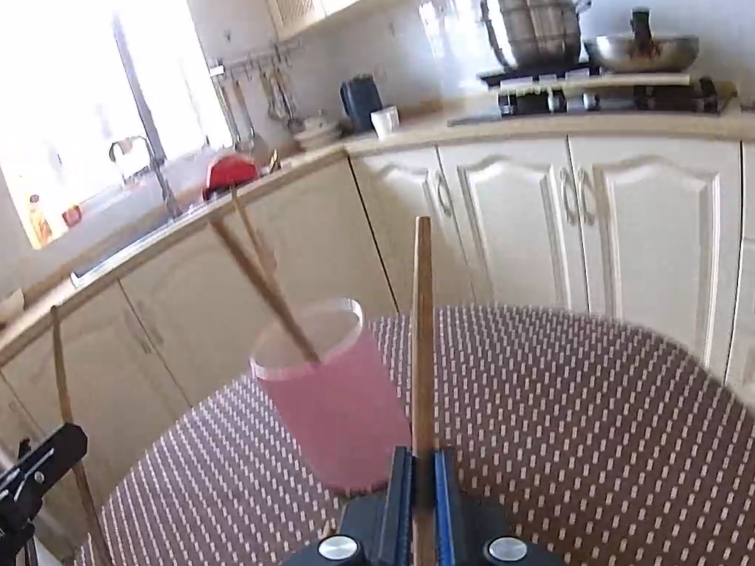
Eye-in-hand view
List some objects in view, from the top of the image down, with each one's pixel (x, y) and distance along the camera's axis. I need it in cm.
1. frying pan: [640, 51]; 81.5 cm
2. black gas stove: [586, 88]; 99.0 cm
3. dark electric kettle: [360, 97]; 165.6 cm
4. white cup: [385, 121]; 149.0 cm
5. pink plastic cup: [345, 415]; 28.2 cm

